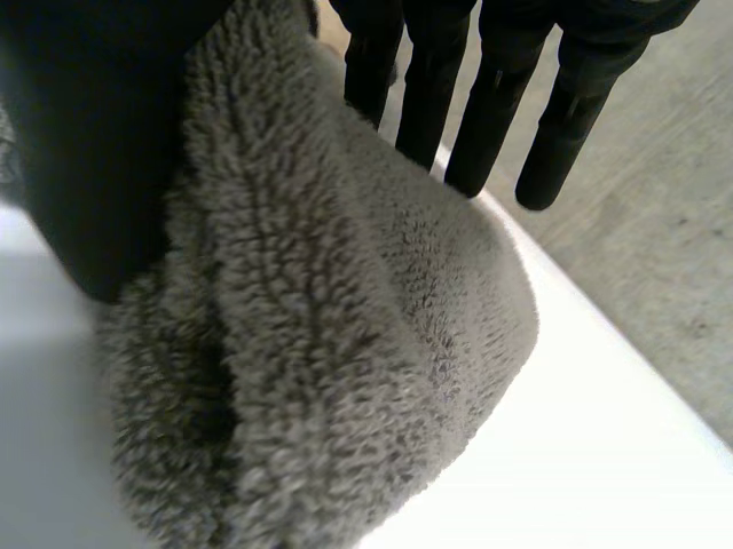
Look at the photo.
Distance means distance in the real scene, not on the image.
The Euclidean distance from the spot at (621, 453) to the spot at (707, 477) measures 16.1 cm.
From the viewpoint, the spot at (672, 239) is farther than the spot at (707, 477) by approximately 22.8 cm.
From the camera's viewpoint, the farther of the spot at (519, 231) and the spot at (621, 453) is the spot at (519, 231).
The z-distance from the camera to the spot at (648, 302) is 59.5 cm.
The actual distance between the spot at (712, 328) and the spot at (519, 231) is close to 26.6 cm.
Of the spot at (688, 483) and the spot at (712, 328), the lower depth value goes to the spot at (688, 483).
